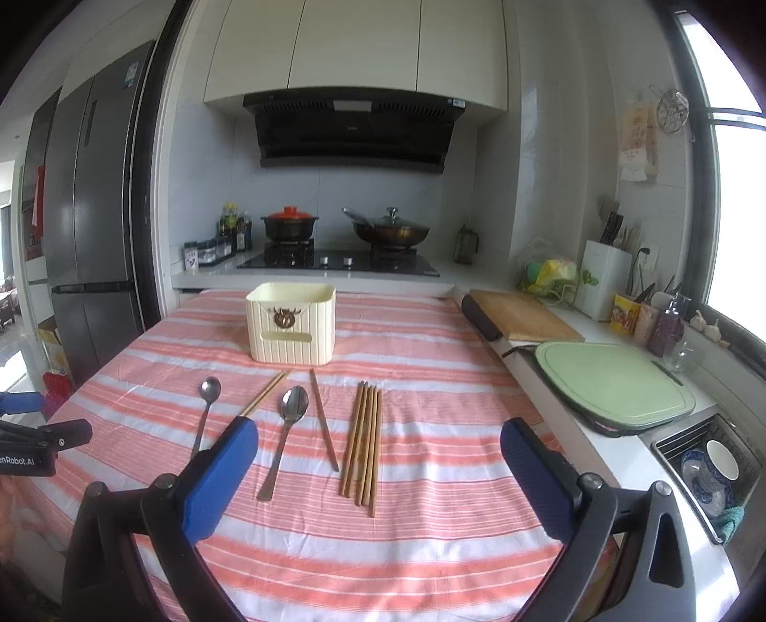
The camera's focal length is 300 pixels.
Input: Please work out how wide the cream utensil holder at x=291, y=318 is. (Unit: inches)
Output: 6.4 inches
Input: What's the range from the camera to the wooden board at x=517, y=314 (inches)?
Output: 26.3 inches
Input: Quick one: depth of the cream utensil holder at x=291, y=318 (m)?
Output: 0.499 metres
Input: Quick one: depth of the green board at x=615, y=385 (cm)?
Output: 39.0 centimetres
